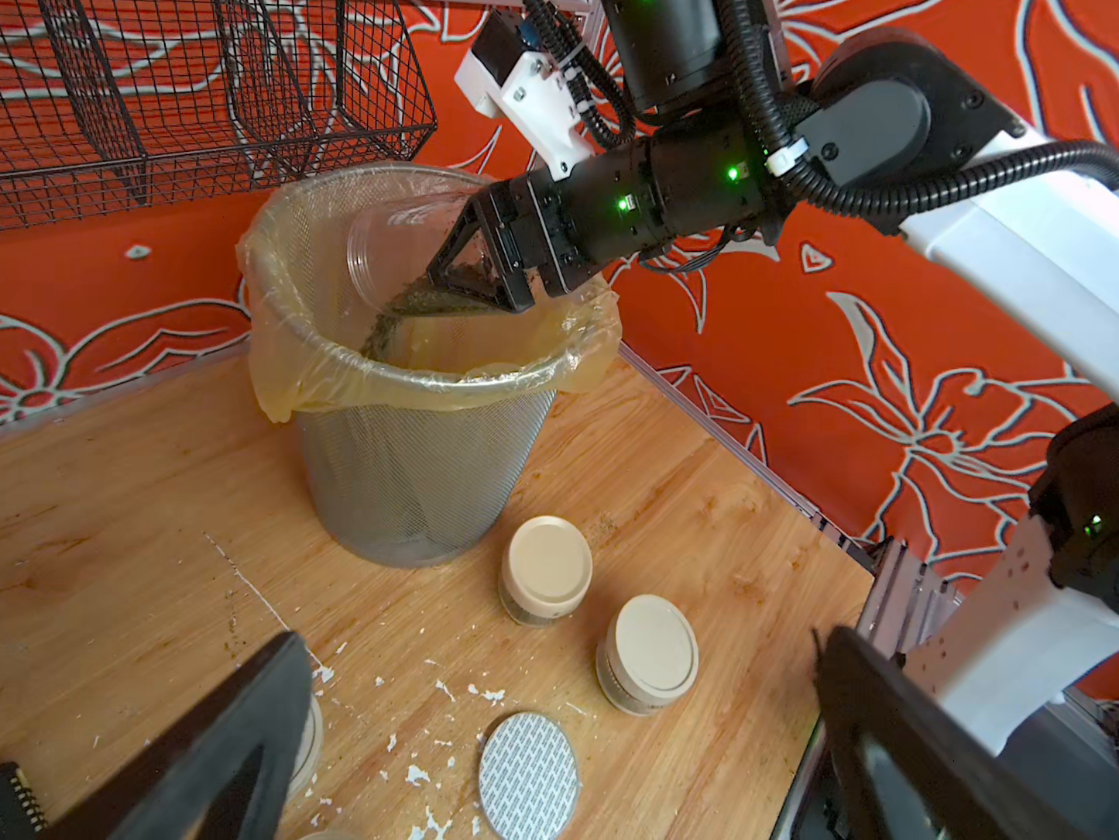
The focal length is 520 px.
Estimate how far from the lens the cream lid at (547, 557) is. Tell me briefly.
Close to 18.8 inches.
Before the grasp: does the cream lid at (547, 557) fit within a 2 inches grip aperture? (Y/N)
N
